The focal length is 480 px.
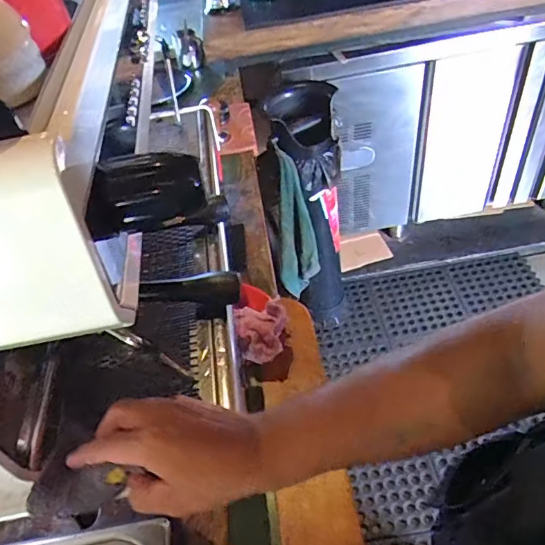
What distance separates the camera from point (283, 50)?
4.041ft

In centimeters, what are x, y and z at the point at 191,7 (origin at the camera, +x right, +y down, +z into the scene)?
(-23.3, -75.7, 137.3)

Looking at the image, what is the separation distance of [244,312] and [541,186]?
4.991 feet

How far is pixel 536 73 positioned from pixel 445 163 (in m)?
0.40

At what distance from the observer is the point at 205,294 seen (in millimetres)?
551

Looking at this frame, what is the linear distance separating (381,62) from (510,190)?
2.658 feet

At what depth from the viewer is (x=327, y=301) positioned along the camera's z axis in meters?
1.75

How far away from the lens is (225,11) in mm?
1310

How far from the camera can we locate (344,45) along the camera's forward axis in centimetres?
125.2

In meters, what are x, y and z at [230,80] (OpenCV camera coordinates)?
(-0.113, -0.516, 1.293)

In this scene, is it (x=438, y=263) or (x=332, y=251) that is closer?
(x=332, y=251)

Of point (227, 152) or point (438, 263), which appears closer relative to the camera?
point (227, 152)

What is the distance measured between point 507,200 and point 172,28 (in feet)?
4.28

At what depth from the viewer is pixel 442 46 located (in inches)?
49.84

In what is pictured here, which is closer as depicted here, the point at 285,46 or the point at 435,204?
the point at 285,46

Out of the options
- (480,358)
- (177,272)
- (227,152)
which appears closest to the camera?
(480,358)

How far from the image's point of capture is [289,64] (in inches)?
49.21

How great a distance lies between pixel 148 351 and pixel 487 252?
1687mm

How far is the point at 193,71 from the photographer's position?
52.02 inches

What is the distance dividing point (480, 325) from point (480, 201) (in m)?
1.59

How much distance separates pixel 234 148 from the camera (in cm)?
101.6

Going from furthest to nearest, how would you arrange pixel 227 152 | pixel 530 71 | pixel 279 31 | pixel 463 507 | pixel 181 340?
1. pixel 530 71
2. pixel 279 31
3. pixel 227 152
4. pixel 181 340
5. pixel 463 507

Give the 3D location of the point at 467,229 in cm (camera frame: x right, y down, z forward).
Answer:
(75.8, -16.6, 186.7)
